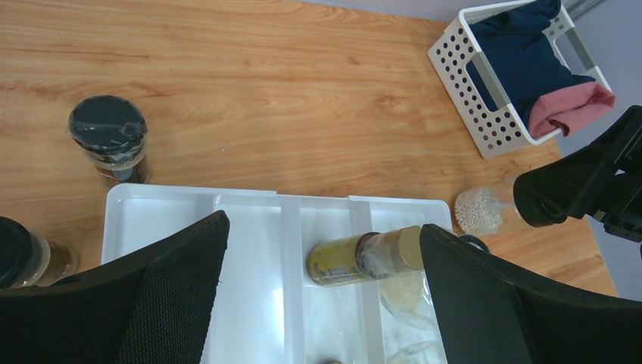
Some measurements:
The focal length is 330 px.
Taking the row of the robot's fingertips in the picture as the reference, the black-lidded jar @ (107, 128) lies above it.
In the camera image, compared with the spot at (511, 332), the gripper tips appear higher.
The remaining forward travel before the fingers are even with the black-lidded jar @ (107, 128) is 0.07 m.
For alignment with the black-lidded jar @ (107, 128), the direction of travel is left.
